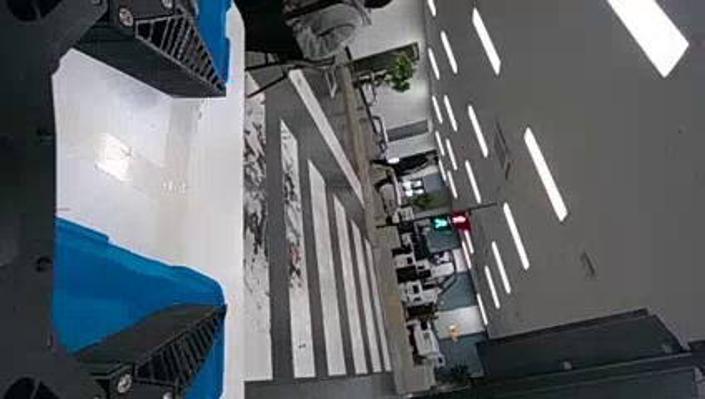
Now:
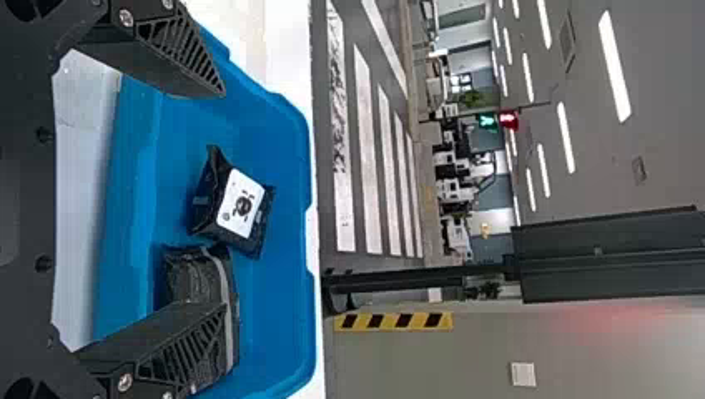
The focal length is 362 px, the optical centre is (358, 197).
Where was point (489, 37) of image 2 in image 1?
[434, 147]
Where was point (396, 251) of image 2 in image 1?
[362, 369]
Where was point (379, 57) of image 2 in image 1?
[334, 169]
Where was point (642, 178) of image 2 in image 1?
[591, 273]
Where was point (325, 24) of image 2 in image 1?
[279, 143]
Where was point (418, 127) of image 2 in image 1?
[376, 232]
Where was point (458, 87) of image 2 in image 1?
[411, 191]
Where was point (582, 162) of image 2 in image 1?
[534, 258]
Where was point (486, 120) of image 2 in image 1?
[440, 223]
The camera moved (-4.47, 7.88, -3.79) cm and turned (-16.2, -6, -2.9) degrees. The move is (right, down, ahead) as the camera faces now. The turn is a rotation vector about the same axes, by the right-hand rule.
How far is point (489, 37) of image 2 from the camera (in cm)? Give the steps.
Match in image 1: (434, 147)
Lens distortion: small
With the camera's turn undone = (434, 147) rotated by (16.2, 6, 2.9) degrees = (489, 38)
Disparity in y = 38 - 37 = 1 px, too small to triangulate
Depth by eye ~ 803.0 cm
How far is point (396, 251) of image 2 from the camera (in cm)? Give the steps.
Match in image 1: (362, 369)
Lens distortion: small
With the camera's turn undone = (362, 369) rotated by (16.2, 6, 2.9) degrees = (393, 257)
Disparity in y = 257 - 251 = 6 px, too small to triangulate
Depth by eye ~ 458.6 cm
